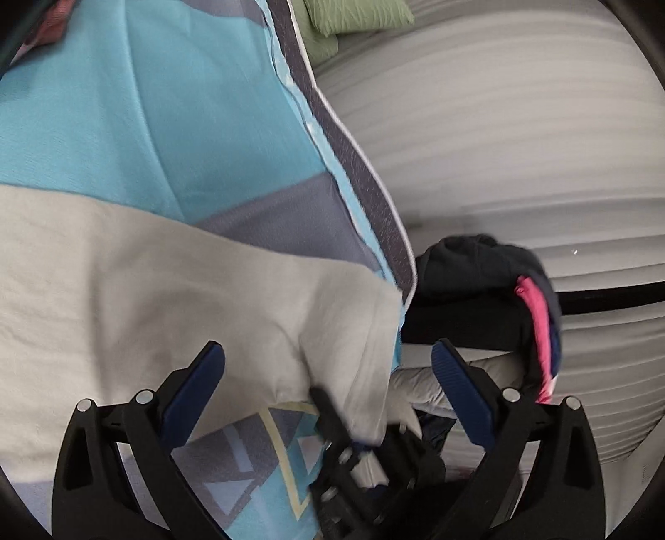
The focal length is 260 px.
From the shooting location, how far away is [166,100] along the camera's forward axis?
0.114 meters

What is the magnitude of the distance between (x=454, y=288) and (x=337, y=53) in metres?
0.838

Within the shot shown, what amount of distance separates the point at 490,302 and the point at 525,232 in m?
0.648

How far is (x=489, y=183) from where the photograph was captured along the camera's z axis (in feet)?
2.574

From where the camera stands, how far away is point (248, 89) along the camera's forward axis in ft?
0.646

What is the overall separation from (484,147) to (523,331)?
67.6 centimetres

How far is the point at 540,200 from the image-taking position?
2.288ft

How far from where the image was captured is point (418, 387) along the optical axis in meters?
0.488

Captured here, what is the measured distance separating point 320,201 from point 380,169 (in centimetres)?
78.6

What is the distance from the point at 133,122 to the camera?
9.6 cm

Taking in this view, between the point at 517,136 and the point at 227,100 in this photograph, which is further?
the point at 517,136

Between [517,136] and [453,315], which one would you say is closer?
[453,315]

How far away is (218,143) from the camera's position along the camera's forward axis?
0.164m

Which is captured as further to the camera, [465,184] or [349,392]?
[465,184]

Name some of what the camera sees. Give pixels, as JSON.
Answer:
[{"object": "light grey garment", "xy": [166, 283]}]

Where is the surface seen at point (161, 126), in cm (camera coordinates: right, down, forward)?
(-10.6, -9.0, 11.6)

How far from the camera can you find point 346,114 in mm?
869

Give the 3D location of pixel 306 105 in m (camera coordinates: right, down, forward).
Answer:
(-0.032, -0.230, 0.304)
